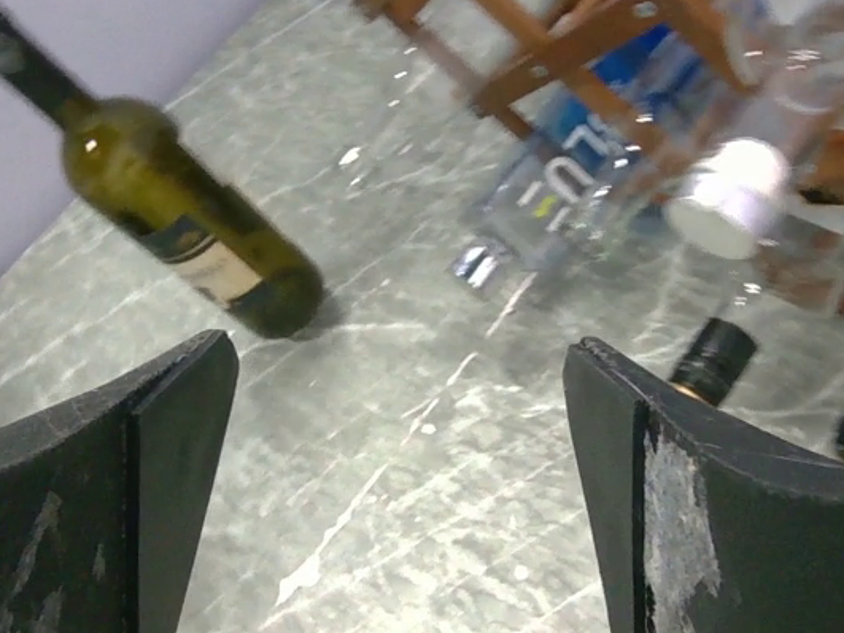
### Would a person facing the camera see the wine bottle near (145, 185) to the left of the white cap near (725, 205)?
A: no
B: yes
A: no

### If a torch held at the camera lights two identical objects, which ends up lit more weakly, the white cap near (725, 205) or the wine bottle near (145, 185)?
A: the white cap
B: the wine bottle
B: the wine bottle

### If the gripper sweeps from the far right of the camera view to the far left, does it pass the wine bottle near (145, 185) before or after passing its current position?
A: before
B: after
B: after

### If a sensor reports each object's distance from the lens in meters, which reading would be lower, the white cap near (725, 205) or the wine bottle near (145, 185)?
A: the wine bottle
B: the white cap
B: the white cap

